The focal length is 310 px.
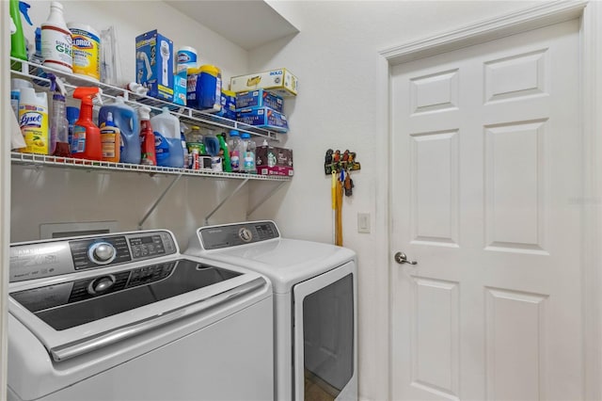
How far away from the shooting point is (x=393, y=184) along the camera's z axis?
1887 millimetres

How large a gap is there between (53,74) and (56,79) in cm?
2

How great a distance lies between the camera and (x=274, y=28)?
212 centimetres

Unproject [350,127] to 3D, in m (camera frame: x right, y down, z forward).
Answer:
(0.31, -0.46, 1.94)

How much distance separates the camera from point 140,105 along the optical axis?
136 centimetres

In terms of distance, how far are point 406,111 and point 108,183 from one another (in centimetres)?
168

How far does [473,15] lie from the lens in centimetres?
159

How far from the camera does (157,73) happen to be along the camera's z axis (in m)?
1.39

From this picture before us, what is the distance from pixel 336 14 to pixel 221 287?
1821mm

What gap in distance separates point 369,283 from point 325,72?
1.38m

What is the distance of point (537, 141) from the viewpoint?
1507 mm

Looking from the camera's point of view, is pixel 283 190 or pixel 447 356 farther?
pixel 283 190

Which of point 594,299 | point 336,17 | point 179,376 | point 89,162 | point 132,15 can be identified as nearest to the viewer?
point 179,376

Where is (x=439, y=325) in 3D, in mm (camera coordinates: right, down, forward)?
(788, 708, 1759)

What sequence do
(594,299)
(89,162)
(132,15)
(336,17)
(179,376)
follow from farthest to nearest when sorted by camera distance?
(336,17) → (132,15) → (594,299) → (89,162) → (179,376)

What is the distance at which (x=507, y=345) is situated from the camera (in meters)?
1.59

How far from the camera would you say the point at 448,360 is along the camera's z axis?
5.68 feet

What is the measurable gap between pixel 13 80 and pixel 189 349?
107 centimetres

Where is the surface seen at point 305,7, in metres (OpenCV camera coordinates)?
(0.03, -1.31, 2.09)

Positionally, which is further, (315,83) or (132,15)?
(315,83)

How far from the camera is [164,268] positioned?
1344 millimetres

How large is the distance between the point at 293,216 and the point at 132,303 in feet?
4.41

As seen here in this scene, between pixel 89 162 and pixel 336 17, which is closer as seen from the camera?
pixel 89 162
